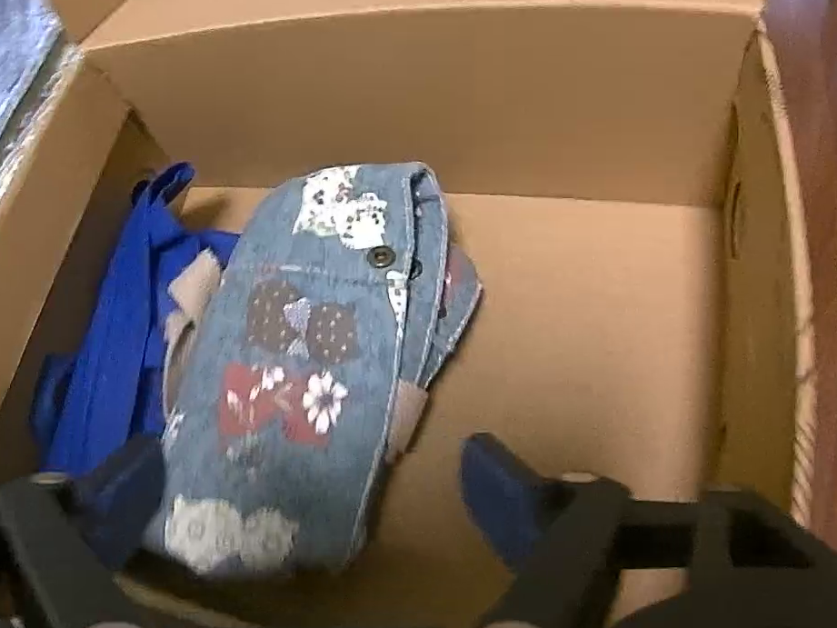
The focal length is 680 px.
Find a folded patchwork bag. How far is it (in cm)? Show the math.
Pixel: (292, 369)
Endpoints: (209, 579), (407, 164)
Apparent size = √((407 − 209)² + (579 − 164)²) = 460 px
True size ≈ 17.5 cm
Distance = focal length × true size / apparent size = 680 × 17.5 / 460 = 25.9 cm
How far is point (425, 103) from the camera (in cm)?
27.8
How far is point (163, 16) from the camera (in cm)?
30.1
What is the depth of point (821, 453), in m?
0.341
